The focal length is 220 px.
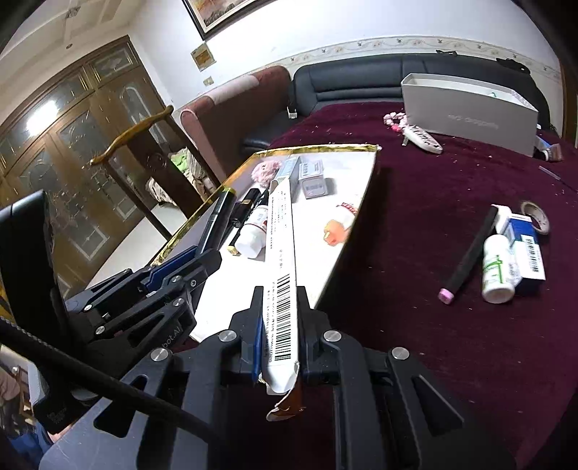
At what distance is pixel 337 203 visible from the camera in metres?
0.285

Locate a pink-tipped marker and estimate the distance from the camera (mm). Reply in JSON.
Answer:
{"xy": [469, 248], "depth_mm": 155}

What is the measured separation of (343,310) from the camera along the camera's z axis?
0.613ft

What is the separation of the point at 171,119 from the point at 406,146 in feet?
3.177

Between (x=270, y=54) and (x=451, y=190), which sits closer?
(x=451, y=190)

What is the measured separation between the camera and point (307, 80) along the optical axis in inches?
50.83

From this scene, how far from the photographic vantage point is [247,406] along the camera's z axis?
0.490 feet

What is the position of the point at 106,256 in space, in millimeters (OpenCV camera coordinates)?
(-2348, 262, 2394)

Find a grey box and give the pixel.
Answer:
(469,111)

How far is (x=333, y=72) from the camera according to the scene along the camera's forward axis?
1157mm

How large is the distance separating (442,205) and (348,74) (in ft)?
4.509

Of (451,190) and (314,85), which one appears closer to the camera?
(451,190)

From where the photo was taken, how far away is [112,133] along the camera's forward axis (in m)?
2.129

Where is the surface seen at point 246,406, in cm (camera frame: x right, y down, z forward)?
(-2.7, 14.4, 15.0)

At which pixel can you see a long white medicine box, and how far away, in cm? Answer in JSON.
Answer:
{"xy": [282, 223], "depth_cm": 12.5}

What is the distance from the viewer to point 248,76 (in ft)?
4.254

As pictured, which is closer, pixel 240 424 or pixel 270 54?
pixel 240 424

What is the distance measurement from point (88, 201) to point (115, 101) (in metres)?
1.398

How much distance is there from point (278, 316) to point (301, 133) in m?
0.502

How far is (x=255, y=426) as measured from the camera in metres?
0.134
